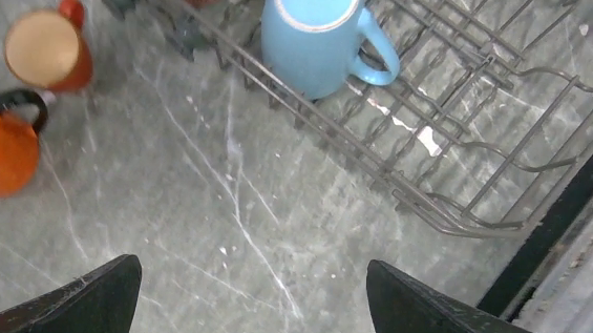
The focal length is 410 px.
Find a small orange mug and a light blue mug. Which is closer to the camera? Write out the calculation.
Small orange mug: pixel (45, 50), depth ≈ 33.7 cm
Light blue mug: pixel (316, 22), depth ≈ 26.8 cm
Depths: 26.8 < 33.7
Answer: light blue mug
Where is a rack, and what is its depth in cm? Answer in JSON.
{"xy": [474, 151], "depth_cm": 37.3}
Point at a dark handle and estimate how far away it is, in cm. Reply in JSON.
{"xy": [16, 98], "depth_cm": 31.8}
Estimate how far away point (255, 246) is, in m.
0.376
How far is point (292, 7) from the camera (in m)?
0.270
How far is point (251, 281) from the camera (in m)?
0.375
